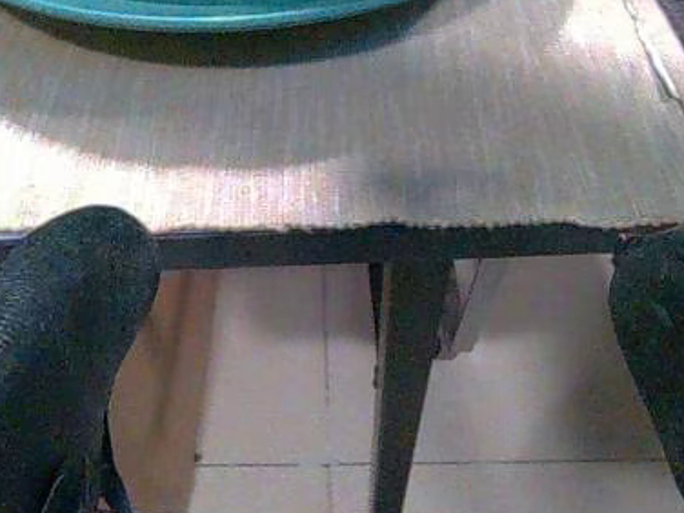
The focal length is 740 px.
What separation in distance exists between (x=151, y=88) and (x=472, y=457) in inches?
26.76

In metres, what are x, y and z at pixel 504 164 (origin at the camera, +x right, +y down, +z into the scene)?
(0.040, -0.023, 0.182)

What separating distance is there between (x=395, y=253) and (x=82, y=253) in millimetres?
103

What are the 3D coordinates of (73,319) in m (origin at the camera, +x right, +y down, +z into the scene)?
(-0.027, 0.006, 0.075)

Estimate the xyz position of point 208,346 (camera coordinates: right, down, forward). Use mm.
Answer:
(-150, 100, 837)

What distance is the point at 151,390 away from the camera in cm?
58.9

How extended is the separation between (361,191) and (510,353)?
710 mm

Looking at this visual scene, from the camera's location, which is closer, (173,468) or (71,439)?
(71,439)

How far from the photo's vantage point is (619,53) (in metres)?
0.20

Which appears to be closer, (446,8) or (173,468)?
(446,8)

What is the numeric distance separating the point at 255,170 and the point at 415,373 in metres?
0.18

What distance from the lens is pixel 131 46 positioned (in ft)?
0.66

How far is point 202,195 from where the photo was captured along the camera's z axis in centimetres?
17.6

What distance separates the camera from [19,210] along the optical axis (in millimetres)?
172

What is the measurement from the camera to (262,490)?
0.78 meters

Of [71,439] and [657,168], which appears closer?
[71,439]

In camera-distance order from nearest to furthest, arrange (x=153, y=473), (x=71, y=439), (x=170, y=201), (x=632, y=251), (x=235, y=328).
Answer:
(x=71, y=439)
(x=632, y=251)
(x=170, y=201)
(x=153, y=473)
(x=235, y=328)

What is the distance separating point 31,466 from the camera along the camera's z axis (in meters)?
0.07

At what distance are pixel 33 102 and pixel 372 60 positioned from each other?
0.09 m

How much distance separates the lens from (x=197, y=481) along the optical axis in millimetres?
784

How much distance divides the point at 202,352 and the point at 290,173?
0.65 metres

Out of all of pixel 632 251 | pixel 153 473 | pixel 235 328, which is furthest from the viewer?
pixel 235 328

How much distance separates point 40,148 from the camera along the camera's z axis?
0.18 m
